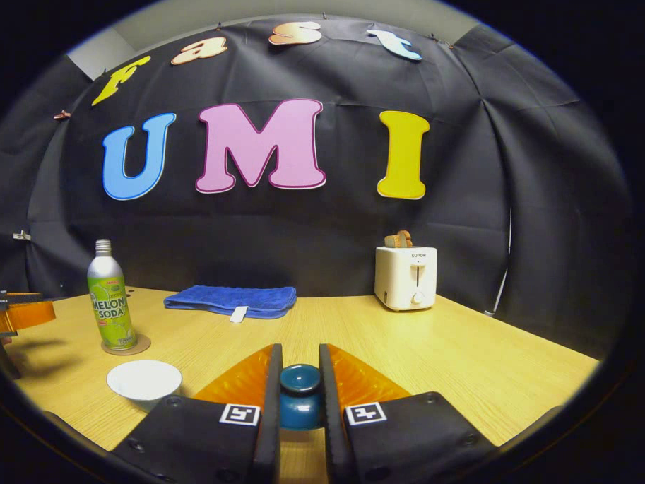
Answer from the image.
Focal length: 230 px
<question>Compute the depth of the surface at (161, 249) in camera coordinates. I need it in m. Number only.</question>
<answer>0.606</answer>
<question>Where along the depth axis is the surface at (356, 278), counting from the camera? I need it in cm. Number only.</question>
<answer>68.9</answer>
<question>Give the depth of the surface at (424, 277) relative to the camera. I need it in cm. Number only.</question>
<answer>47.6</answer>
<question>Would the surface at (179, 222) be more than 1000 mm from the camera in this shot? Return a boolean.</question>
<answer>False</answer>
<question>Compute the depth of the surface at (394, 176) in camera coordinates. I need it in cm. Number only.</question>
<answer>60.9</answer>
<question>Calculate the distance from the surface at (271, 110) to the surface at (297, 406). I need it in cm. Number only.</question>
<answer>71.3</answer>
